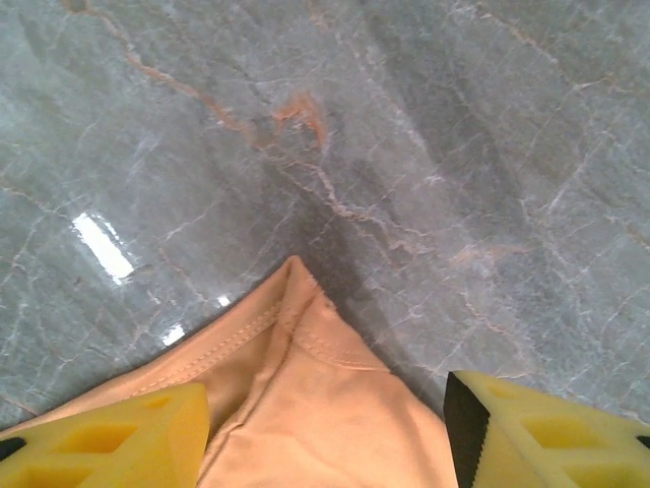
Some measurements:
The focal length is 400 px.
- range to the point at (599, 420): 2.6 inches
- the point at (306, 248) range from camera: 5.2 inches
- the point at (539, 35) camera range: 4.7 inches
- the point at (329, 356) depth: 5.6 inches
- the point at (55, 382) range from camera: 5.6 inches
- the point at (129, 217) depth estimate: 5.0 inches
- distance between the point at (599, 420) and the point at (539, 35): 4.3 inches
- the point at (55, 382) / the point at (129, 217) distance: 2.7 inches
